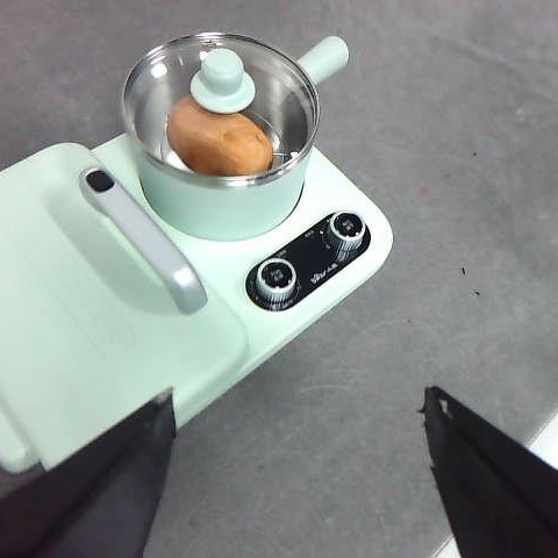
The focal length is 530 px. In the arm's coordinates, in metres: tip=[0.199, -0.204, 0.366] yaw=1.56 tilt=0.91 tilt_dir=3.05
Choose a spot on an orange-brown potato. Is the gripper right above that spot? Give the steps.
Orange-brown potato: pixel (215, 144)
Spot straight below the gripper: (262, 548)
Gap right in the image ≈ -0.049 m
Gap up in the image ≈ 0.274 m
Image right, in the arm's axes = (cos(yaw), sin(yaw)) = (cos(1.56), sin(1.56)) = (0.011, 1.000)
Image up, in the arm's axes = (-sin(yaw), cos(yaw)) = (-1.000, 0.011)
Move = gap right * image right + gap up * image up = -0.049 * (0.011, 1.000) + 0.274 * (-1.000, 0.011) = (-0.275, -0.046) m
Goal = tip + move = (0.199, -0.204) + (-0.275, -0.046) = (-0.076, -0.250) m
Length of the move = sqrt((-0.275)^2 + (-0.046)^2) = 0.279 m
Lined up (within 0.02 m)? 0.279 >= 0.02, so no
